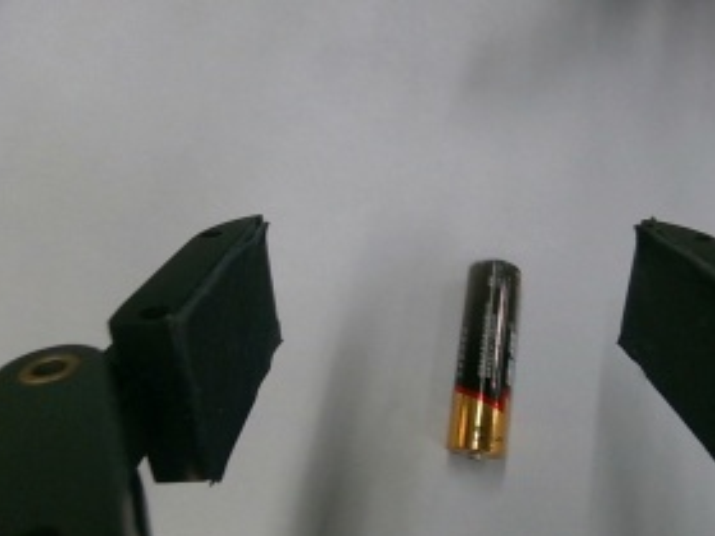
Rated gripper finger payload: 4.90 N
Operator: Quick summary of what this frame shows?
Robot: A wrist-camera view of two dark gripper fingers open on either side of a cylindrical battery lying on a plain light grey surface.
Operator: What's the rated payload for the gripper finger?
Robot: 4.90 N
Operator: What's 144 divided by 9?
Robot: 16
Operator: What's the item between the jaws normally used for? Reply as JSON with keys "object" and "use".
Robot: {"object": "battery", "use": "powering small electronic devices"}
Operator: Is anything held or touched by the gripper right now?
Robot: No, nothing.
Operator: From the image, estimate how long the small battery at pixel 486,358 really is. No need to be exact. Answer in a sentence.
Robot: The longest side of the small battery at pixel 486,358 is approximately 5 centimetres.
